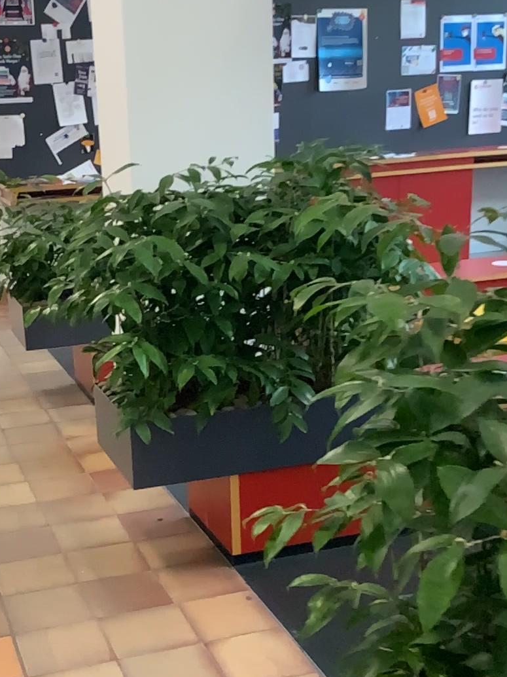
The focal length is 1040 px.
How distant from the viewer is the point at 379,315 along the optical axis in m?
1.42

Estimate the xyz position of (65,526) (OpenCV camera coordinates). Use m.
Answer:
(-0.67, 0.67, 3.66)

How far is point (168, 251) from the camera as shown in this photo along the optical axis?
121 inches

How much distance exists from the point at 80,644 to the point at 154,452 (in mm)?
669

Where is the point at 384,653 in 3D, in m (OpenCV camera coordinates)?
(0.20, 0.48, 1.59)

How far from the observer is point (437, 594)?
1.12 meters

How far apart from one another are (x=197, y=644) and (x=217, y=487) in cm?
62

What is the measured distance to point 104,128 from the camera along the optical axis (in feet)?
13.2

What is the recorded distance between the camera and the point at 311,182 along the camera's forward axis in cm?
336

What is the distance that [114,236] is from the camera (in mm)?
3184

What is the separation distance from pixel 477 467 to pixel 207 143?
2.90 m

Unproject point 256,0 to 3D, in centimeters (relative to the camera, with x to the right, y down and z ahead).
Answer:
(1, -127, 404)

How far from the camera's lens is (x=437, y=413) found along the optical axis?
133 centimetres

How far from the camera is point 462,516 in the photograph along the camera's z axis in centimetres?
119

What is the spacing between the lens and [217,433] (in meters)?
3.30
